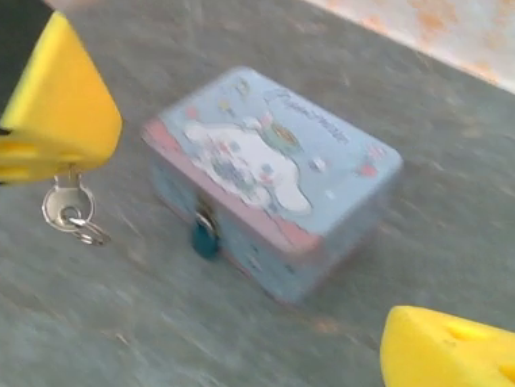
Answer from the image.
1. If you edit the photo so the teal padlock at (204,240) and the key at (64,207) trade places, would the teal padlock at (204,240) then be on the left or right of the key at (64,207)?
left
2. To bring the teal padlock at (204,240) horizontally closer to the key at (64,207), is moving it leftward in the image the wrong way?
no
3. If someone wrongly assumed the teal padlock at (204,240) and the key at (64,207) were equally far from the camera, would they overestimate or underestimate how big the teal padlock at (204,240) is compared with the key at (64,207)?
underestimate
4. Towing the teal padlock at (204,240) and the key at (64,207) away from the lens together, is the key at (64,207) the trailing one?
yes
